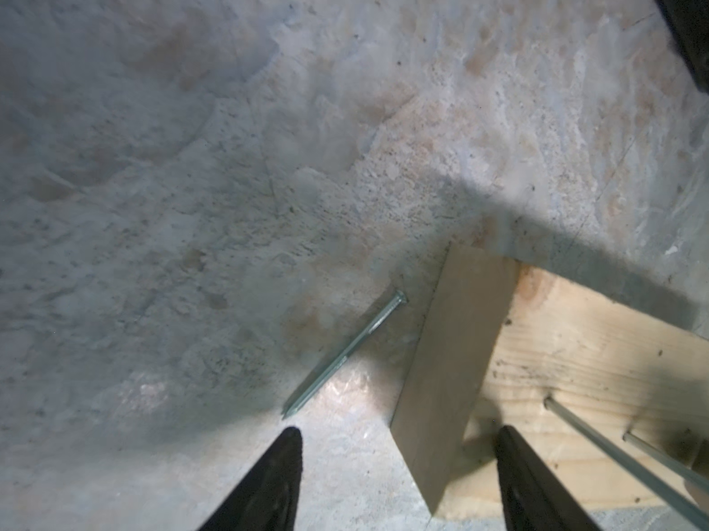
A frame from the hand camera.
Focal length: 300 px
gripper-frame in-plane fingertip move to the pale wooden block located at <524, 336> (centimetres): 3.8 right, 3.0 up
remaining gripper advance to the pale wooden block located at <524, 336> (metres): 0.010
